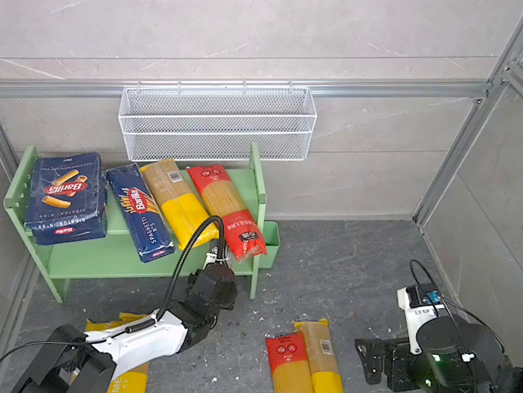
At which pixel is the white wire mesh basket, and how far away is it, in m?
(151, 131), 0.952 m
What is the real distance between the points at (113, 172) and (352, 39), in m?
0.59
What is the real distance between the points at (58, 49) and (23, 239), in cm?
42.1
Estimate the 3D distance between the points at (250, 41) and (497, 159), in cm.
64.6
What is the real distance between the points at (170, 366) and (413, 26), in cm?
91.1
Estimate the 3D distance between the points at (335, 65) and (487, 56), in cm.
33.7
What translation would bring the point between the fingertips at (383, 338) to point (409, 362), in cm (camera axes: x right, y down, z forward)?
-1.0, 1.1, -10.3
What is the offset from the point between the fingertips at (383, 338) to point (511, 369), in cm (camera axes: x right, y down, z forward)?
5.1, -1.0, -20.8
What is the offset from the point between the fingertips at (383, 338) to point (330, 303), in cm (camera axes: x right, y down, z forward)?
3.2, -0.8, 39.6
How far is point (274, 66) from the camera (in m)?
0.91
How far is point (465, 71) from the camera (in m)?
0.92
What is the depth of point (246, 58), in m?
0.89
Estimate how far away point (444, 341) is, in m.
0.43
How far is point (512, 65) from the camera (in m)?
0.88
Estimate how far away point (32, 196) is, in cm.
80.7
